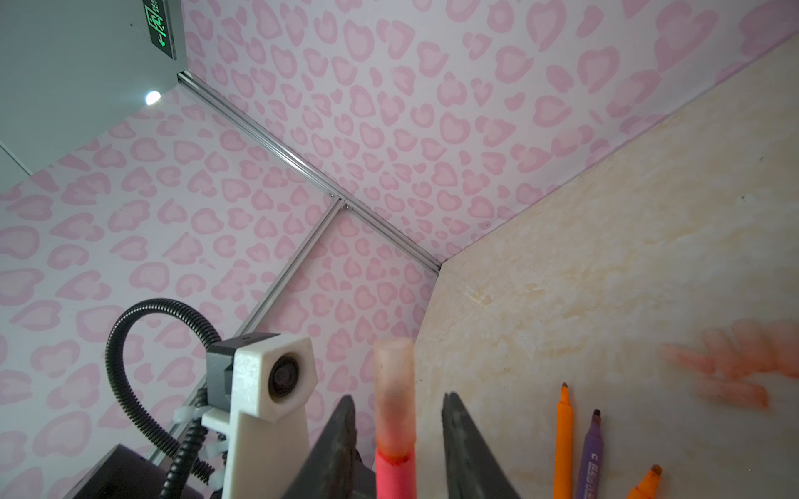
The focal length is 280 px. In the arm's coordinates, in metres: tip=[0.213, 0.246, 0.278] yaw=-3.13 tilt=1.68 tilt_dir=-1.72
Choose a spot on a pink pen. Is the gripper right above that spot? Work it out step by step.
Pink pen: pixel (395, 390)
Going straight down, the gripper lands at: (393, 410)
Error right in the picture: about 0.006 m
Error up in the picture: about 0.001 m
Picture right, in the arm's axes = (cos(yaw), sin(yaw)) = (cos(-3.13), sin(-3.13)) = (-1.000, -0.012)
Picture up, in the arm's axes = (-sin(yaw), cos(yaw)) = (0.012, -1.000)
Move = error right * picture right + error up * picture up = 0.006 * (-1.000, -0.012) + 0.001 * (0.012, -1.000) = (-0.006, -0.001) m
Goal = tip + move = (0.213, 0.246) + (-0.006, -0.001) = (0.207, 0.245) m
Length of the move = sqrt((-0.006)^2 + (-0.001)^2) = 0.006 m
Lined up (within 0.02 m)? 0.006 < 0.02, so yes
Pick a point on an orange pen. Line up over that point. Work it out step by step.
Orange pen: pixel (564, 408)
Going straight down, the gripper lands at: (393, 410)
Error right in the picture: about -0.030 m (as if seen from straight overhead; perspective puts the point's pixel right of the landing spot)
Error up in the picture: about 0.182 m
Picture right, in the arm's axes = (cos(yaw), sin(yaw)) = (cos(-3.13), sin(-3.13)) = (-1.000, -0.012)
Picture up, in the arm's axes = (-sin(yaw), cos(yaw)) = (0.012, -1.000)
Move = error right * picture right + error up * picture up = -0.030 * (-1.000, -0.012) + 0.182 * (0.012, -1.000) = (0.032, -0.182) m
Goal = tip + move = (0.213, 0.246) + (0.032, -0.182) = (0.245, 0.064) m
Length of the move = sqrt(0.032^2 + (-0.182)^2) = 0.185 m
Lined up before the move (within 0.02 m)? 0.185 >= 0.02, so no
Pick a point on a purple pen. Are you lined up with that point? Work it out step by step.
Purple pen: pixel (592, 445)
Going straight down, the gripper lands at: (393, 410)
Error right in the picture: about -0.029 m (as if seen from straight overhead; perspective puts the point's pixel right of the landing spot)
Error up in the picture: about 0.136 m (as if seen from straight overhead; perspective puts the point's pixel below the landing spot)
Picture right, in the arm's axes = (cos(yaw), sin(yaw)) = (cos(-3.13), sin(-3.13)) = (-1.000, -0.012)
Picture up, in the arm's axes = (-sin(yaw), cos(yaw)) = (0.012, -1.000)
Move = error right * picture right + error up * picture up = -0.029 * (-1.000, -0.012) + 0.136 * (0.012, -1.000) = (0.031, -0.136) m
Goal = tip + move = (0.213, 0.246) + (0.031, -0.136) = (0.244, 0.110) m
Length of the move = sqrt(0.031^2 + (-0.136)^2) = 0.139 m
Lined up (within 0.02 m)? 0.139 >= 0.02, so no
